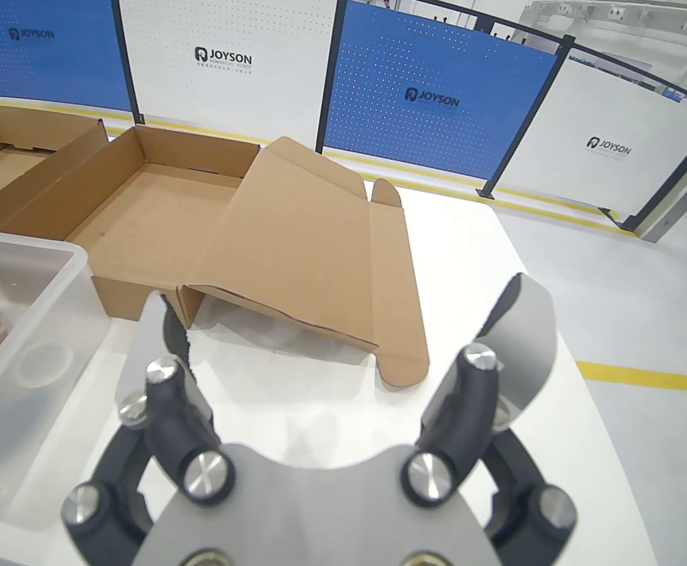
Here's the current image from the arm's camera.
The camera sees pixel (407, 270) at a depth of 42.9 centimetres.
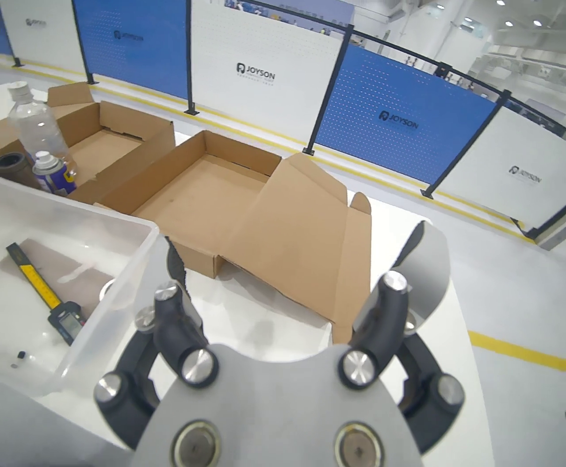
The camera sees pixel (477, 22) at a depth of 228.7 centimetres.
